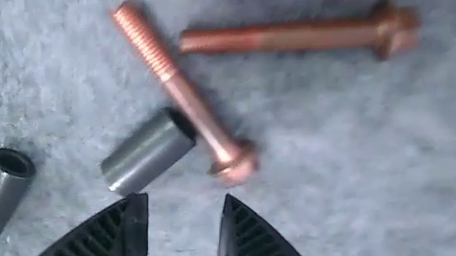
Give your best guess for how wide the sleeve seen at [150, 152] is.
Approximately 1.8 cm.

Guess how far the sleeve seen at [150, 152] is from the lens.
Approximately 15.3 cm.

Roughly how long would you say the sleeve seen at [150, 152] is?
Approximately 3.7 cm.

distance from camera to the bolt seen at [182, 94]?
Approximately 15.1 cm.

